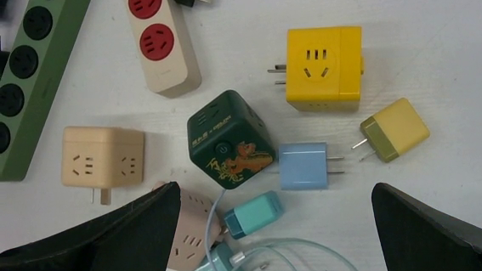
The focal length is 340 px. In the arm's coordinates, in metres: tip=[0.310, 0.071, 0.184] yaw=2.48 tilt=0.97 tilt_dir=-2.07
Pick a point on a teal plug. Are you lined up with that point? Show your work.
Teal plug: pixel (258, 213)
Going straight down, the gripper lands at: (315, 184)
Offset right in the image ≈ -0.048 m
Offset up in the image ≈ -0.026 m
Image right, in the arm's axes = (cos(yaw), sin(yaw)) = (cos(2.48), sin(2.48)) = (-0.789, 0.614)
Image up, in the arm's axes = (-sin(yaw), cos(yaw)) = (-0.614, -0.789)
Move = offset right * image right + offset up * image up = -0.048 * (-0.789, 0.614) + (-0.026) * (-0.614, -0.789) = (0.054, -0.009) m
New position = tip + move = (0.310, 0.071) + (0.054, -0.009) = (0.364, 0.062) m
Distance to move = sqrt(0.054^2 + (-0.009)^2) = 0.055 m
Lined up (within 0.02 m)? 0.055 >= 0.02, so no
